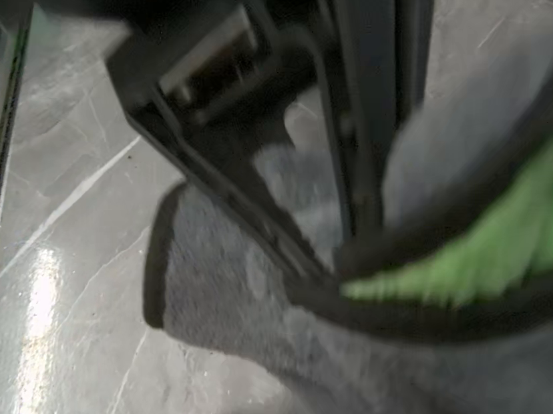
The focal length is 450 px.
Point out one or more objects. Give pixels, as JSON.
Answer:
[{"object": "grey cloth", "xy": [471, 404]}]

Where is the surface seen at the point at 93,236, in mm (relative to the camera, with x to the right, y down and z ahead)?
(-120, 18, 284)

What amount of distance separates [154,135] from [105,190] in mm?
202

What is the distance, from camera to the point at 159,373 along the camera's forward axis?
24.9 cm

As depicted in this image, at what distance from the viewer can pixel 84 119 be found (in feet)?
1.07

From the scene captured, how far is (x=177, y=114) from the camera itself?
0.374ft

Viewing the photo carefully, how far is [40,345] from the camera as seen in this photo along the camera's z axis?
0.803 ft

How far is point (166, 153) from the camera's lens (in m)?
0.12

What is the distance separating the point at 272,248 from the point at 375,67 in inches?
1.78

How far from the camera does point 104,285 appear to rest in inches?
10.57

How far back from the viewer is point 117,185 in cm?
30.5

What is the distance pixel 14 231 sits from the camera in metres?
0.28

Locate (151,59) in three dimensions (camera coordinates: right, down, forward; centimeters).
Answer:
(-3.0, -3.3, 10.9)
